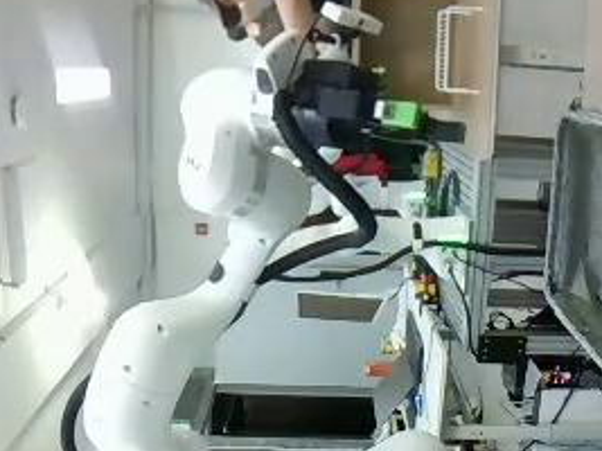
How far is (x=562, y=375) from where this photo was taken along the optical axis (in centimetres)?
241.6

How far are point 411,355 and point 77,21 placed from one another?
2600mm

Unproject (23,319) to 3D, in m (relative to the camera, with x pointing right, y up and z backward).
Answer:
(-1.220, -0.397, -3.446)

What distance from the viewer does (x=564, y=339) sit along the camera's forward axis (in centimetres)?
242.3

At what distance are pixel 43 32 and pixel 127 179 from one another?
1.475m

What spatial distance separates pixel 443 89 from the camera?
7.911ft

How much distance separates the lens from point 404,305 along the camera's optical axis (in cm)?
303.7

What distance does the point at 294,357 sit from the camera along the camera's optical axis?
512.3 centimetres

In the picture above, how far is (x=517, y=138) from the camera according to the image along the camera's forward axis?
8.972 feet

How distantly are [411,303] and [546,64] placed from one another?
0.968 meters

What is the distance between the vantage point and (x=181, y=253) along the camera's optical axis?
527.5 centimetres

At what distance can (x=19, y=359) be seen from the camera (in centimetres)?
336.7

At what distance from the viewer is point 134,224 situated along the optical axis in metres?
5.242

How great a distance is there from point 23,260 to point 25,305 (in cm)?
20.4

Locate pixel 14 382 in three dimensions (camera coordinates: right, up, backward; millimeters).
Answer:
(-1232, -656, -3325)

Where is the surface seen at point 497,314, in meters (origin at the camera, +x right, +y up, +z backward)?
(0.597, -0.267, -2.434)
